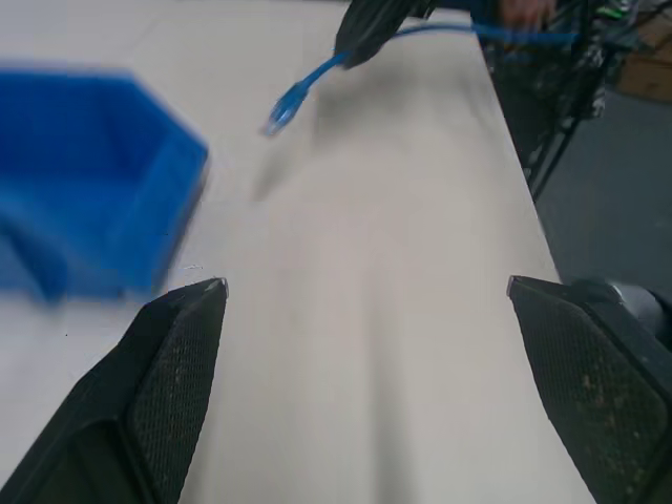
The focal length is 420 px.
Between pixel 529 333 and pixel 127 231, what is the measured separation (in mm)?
173

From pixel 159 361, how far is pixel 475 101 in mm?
421

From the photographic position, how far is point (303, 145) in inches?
13.15

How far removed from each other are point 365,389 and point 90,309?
0.481 ft

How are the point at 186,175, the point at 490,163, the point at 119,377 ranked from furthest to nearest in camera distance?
the point at 490,163
the point at 186,175
the point at 119,377

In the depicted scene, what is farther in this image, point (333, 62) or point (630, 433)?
point (333, 62)

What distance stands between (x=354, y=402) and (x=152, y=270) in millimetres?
115

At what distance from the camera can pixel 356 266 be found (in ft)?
0.826

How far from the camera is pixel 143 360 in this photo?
0.064m

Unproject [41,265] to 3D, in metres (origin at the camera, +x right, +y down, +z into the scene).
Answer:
(-0.134, 0.005, 0.185)

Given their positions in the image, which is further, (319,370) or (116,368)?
(319,370)

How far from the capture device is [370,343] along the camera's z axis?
0.217 meters

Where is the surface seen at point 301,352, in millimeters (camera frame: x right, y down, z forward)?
(-17, 50, 210)

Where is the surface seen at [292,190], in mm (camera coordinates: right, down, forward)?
(-31, -45, 294)

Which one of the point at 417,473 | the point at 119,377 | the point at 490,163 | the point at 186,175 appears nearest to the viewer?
the point at 119,377

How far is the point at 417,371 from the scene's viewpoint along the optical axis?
0.210 meters

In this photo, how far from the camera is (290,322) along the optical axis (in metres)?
0.221

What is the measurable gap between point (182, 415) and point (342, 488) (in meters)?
0.123

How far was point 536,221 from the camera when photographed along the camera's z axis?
296 mm

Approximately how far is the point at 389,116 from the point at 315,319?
23.1cm

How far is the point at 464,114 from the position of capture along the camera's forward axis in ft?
1.284

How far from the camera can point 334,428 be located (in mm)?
186

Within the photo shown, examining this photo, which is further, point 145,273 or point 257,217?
point 257,217
